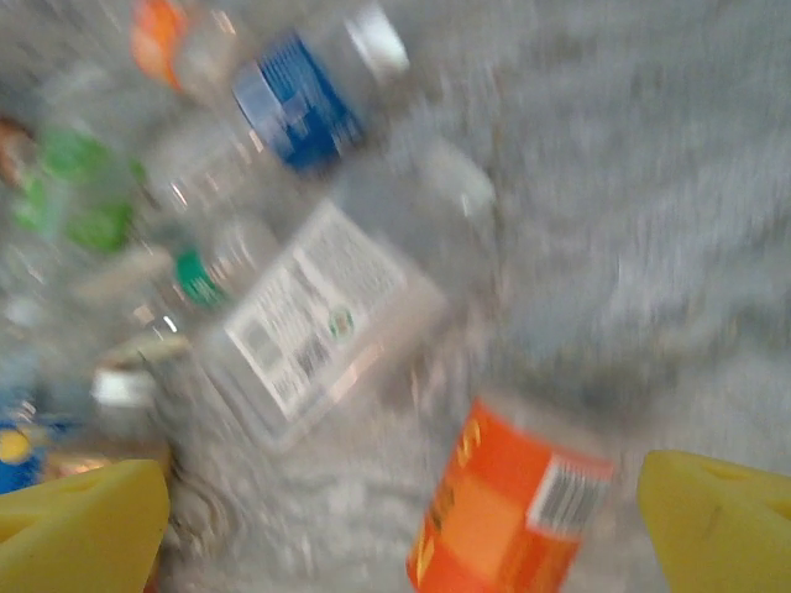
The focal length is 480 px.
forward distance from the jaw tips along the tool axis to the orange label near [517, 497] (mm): 51
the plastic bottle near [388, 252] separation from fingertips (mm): 134
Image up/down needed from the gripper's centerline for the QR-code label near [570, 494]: down
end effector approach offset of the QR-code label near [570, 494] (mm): 50
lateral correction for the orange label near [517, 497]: right
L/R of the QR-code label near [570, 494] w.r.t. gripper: right
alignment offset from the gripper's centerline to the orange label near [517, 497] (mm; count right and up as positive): (40, -61)
